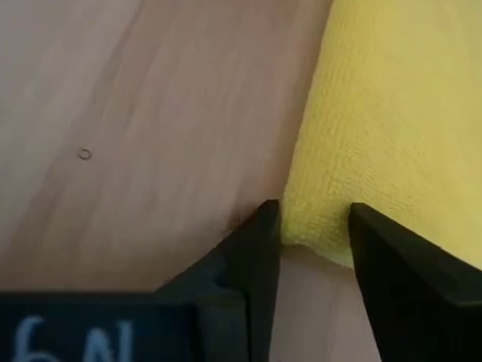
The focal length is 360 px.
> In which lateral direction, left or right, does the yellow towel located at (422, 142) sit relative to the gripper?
Right.
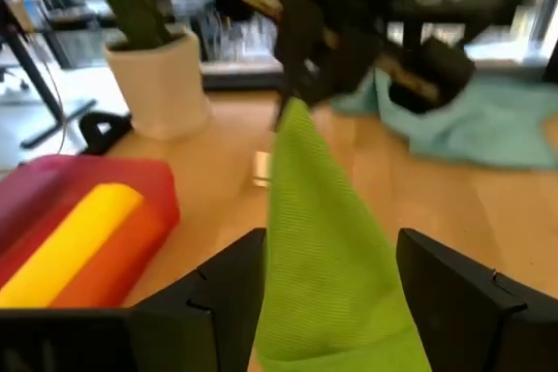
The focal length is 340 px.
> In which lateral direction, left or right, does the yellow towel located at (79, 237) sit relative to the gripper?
Left.
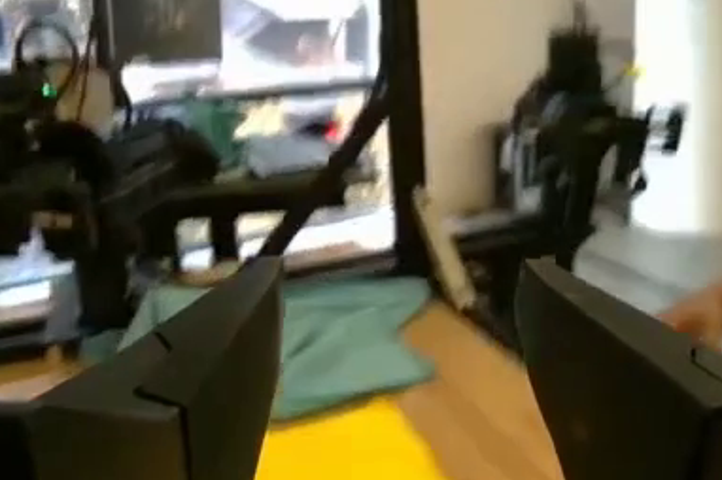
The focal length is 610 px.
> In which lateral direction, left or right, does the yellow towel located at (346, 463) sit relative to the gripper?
Left.
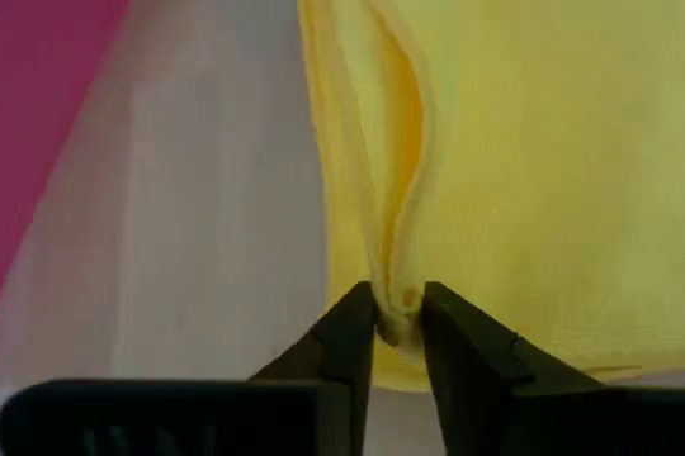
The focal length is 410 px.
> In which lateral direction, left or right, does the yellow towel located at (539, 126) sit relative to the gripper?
Right.
